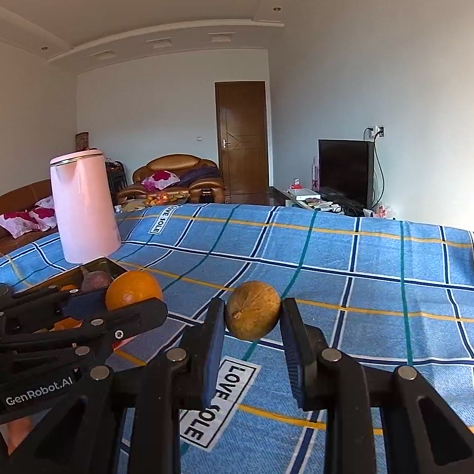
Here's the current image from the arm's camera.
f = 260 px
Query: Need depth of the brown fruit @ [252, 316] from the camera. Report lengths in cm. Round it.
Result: 11
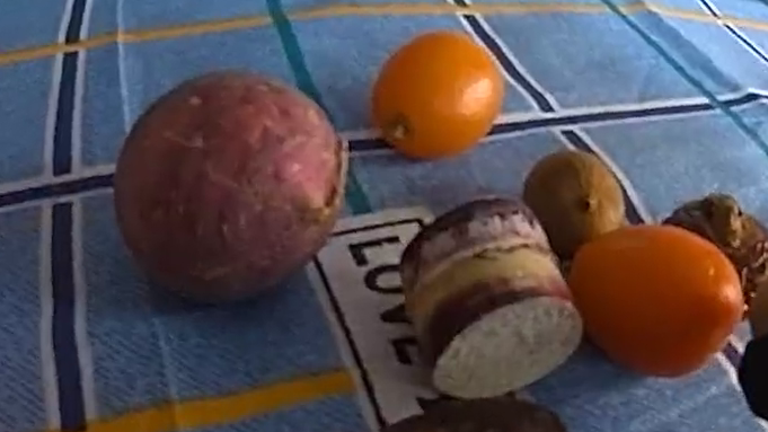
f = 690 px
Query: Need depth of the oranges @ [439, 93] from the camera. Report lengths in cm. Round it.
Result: 18
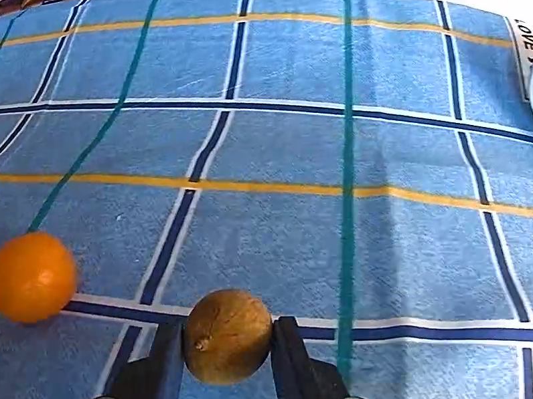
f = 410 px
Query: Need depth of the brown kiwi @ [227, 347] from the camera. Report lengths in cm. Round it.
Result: 11
